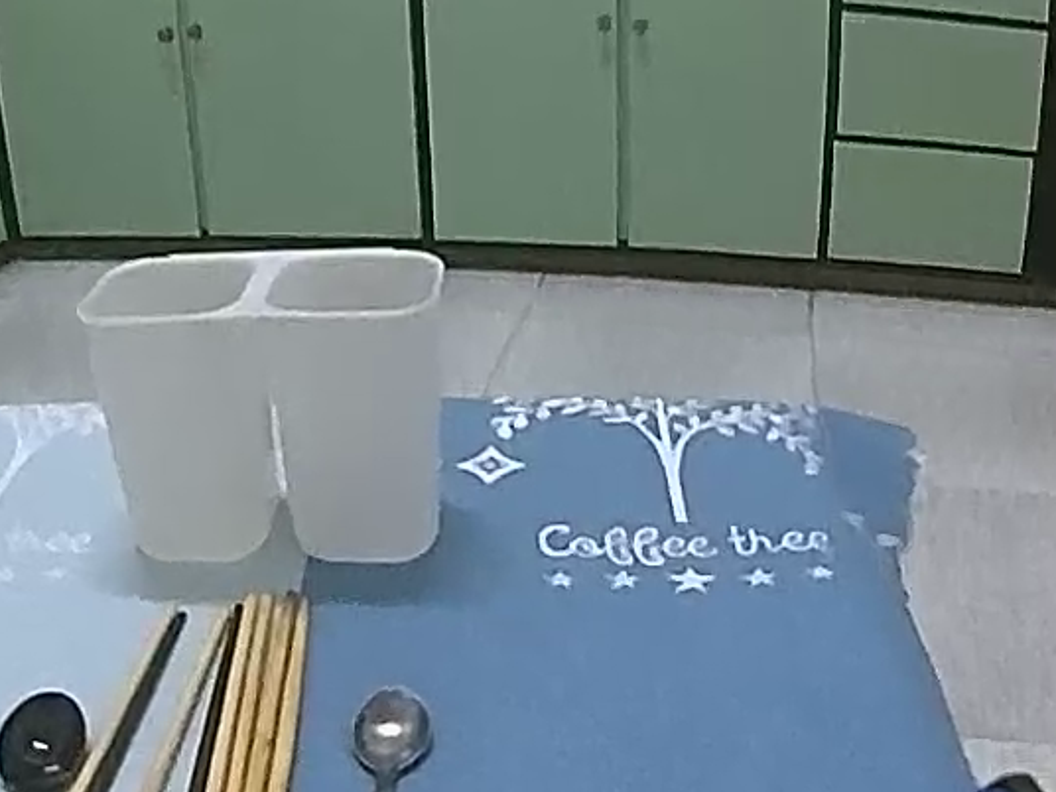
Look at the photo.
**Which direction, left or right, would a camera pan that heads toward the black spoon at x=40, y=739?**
Left.

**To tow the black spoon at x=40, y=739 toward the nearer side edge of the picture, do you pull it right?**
No.

